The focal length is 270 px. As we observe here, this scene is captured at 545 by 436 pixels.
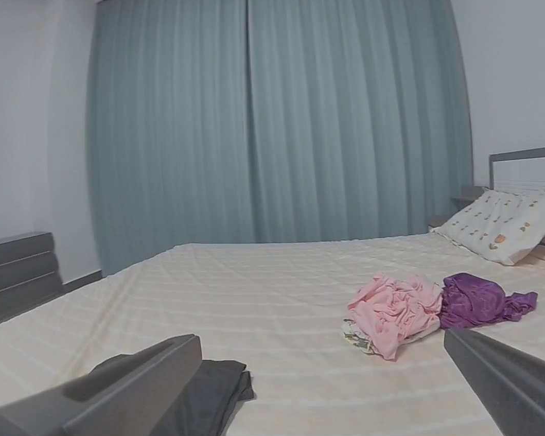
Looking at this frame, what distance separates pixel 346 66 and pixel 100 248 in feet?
8.98

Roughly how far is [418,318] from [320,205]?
4.521 ft

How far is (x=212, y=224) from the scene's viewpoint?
2.10m

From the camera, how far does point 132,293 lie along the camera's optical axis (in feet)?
3.21

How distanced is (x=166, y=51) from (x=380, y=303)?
96.36 inches

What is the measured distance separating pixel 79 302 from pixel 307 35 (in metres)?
2.08

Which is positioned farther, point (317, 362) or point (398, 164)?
point (398, 164)

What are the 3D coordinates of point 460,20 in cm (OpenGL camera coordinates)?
(128.7, 140.8, -129.5)

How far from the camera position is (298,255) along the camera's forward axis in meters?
1.34

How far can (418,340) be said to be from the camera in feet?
1.68

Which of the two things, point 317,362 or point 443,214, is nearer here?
point 317,362

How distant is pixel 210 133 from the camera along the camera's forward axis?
1996mm

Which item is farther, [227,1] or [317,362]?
[227,1]

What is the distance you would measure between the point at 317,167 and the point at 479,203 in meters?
1.07

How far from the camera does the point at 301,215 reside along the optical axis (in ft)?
6.22

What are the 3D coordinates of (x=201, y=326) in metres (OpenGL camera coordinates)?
(-0.200, -0.298, -0.716)

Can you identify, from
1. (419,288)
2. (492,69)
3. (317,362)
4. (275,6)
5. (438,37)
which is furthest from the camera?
(275,6)

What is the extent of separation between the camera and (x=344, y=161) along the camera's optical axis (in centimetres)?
176.5

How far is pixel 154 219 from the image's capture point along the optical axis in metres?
2.25

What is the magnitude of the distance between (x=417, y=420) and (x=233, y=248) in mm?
1376

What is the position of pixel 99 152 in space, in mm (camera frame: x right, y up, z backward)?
(-1671, 600, -2322)

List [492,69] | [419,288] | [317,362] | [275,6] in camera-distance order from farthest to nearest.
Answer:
[275,6] → [492,69] → [419,288] → [317,362]

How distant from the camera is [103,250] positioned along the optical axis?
8.079 ft
